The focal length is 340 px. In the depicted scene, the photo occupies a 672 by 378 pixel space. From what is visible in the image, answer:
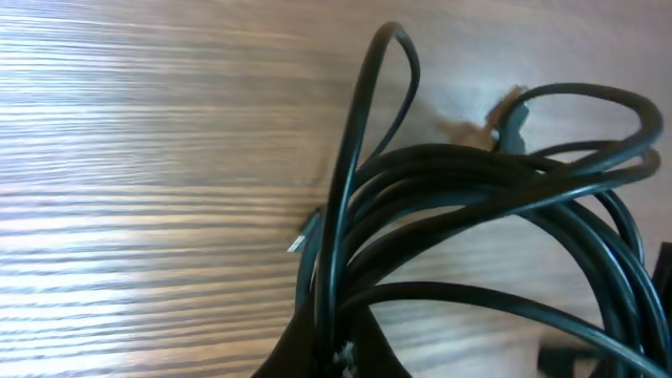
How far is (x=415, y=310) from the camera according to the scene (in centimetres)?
23.3

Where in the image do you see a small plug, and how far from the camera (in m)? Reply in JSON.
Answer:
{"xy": [511, 116], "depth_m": 0.210}

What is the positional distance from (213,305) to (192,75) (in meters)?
0.122

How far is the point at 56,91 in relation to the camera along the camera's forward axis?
0.470ft

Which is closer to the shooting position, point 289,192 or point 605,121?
point 289,192

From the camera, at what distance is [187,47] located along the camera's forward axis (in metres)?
0.154

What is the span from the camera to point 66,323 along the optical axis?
16.8 centimetres

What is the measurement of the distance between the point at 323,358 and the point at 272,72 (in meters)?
0.136

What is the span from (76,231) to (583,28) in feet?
1.023

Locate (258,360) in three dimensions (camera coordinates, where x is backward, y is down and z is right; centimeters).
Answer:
(-20.7, 10.4, -4.8)

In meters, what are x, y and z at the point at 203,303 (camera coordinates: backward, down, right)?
(-0.187, 0.063, -0.074)

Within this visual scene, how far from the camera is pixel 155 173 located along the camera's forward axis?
0.534 feet

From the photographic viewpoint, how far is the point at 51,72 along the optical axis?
141 mm

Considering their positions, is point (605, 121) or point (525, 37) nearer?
point (525, 37)

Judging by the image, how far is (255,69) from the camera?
6.47 inches

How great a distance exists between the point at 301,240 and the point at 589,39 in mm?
226

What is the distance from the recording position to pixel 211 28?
155mm

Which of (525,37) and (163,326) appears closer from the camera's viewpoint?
(163,326)
